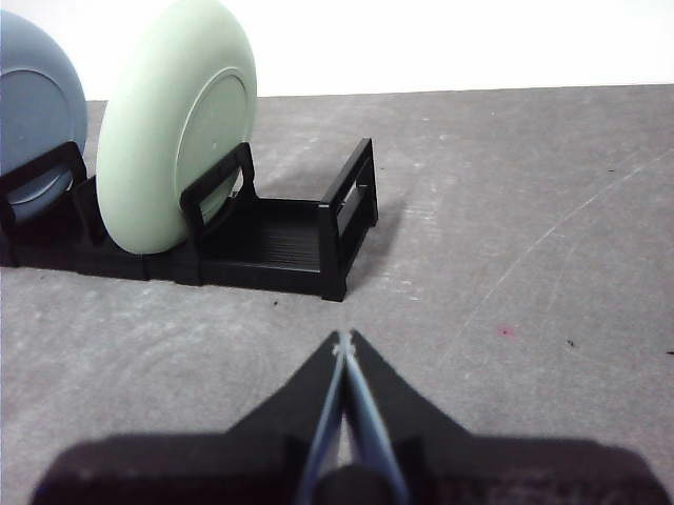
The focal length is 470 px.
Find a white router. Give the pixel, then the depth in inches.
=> not found
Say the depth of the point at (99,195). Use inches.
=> about 11.6 inches
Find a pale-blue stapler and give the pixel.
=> not found
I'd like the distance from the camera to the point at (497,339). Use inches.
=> about 11.7 inches
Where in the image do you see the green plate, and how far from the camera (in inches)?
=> (174,126), 11.9 inches
